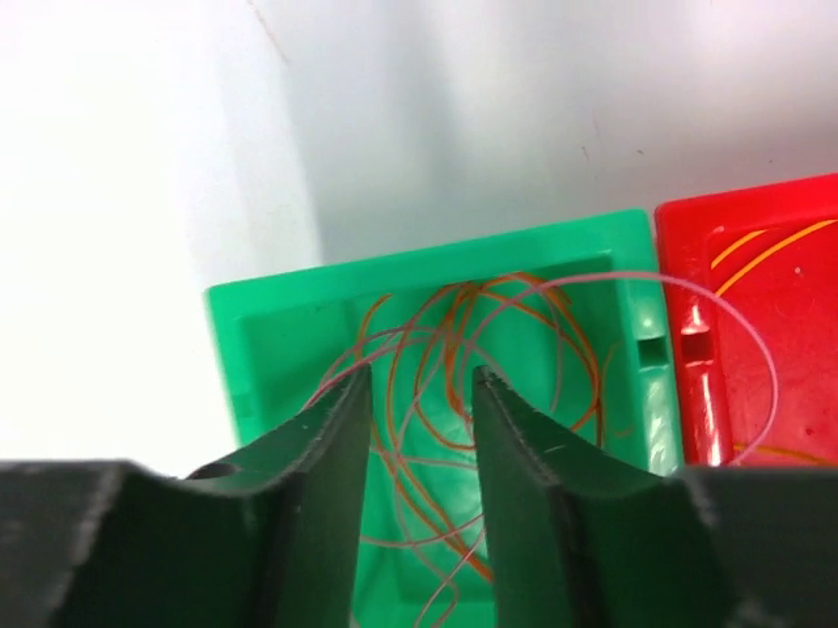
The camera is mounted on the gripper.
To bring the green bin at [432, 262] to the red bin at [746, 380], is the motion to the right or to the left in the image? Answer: Right
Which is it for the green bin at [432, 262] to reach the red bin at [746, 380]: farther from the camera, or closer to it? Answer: Farther
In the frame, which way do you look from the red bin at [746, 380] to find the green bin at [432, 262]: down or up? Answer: Up
